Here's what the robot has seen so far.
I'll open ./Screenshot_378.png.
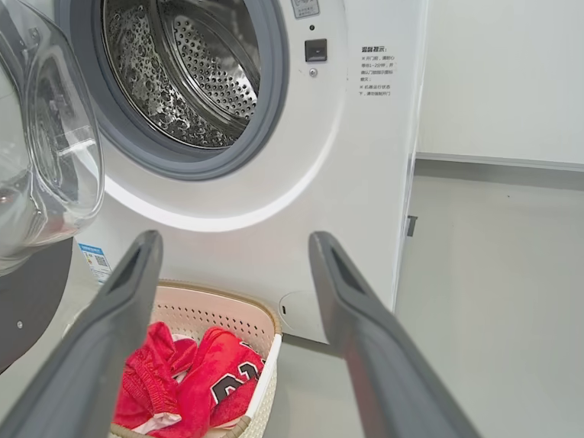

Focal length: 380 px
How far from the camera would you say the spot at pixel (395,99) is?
40.5 cm.

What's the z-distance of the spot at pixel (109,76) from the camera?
55.8 cm.

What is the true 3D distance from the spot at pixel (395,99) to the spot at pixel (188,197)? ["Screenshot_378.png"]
32.7 cm.

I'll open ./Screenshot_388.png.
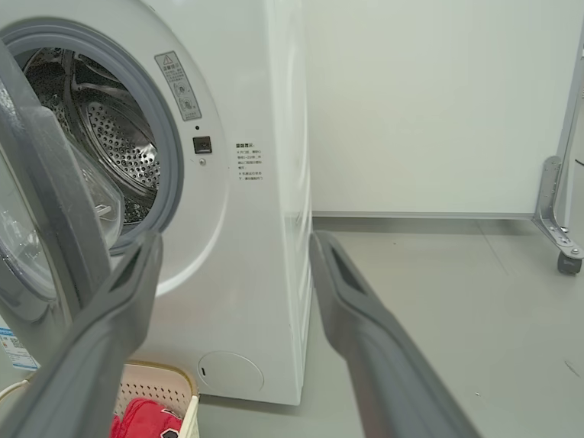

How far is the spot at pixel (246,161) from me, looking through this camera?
46.8 cm.

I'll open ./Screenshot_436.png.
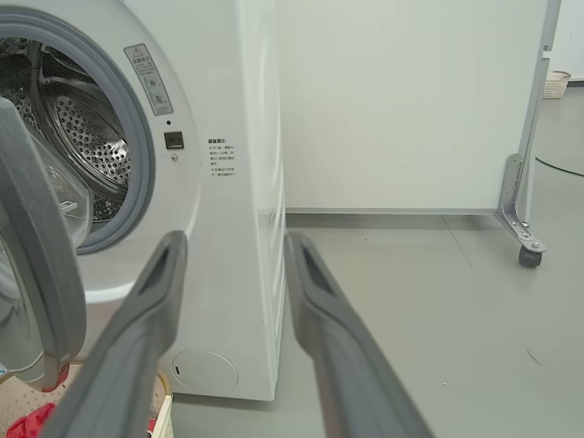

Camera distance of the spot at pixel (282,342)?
82.1 cm.

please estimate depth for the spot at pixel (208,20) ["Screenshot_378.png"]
85.6 cm.

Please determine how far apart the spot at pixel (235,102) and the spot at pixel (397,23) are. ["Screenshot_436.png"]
71.8 cm.

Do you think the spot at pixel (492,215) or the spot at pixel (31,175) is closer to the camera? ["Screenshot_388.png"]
The spot at pixel (31,175).

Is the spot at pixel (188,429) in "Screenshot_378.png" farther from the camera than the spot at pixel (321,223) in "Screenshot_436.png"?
No.

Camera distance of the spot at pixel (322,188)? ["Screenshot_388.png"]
120.4 cm.

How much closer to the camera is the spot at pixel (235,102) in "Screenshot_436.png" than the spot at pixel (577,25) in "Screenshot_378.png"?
44.4 cm.

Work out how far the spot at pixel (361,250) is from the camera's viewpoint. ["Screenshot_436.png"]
118.2 cm.

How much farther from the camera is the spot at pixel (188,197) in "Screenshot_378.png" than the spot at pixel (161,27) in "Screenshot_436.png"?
18.3 cm.

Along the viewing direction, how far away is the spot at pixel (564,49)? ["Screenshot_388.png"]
96.6 cm.

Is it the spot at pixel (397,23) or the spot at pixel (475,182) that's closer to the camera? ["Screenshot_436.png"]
The spot at pixel (397,23).

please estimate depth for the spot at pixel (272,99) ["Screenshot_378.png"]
45.9 cm.

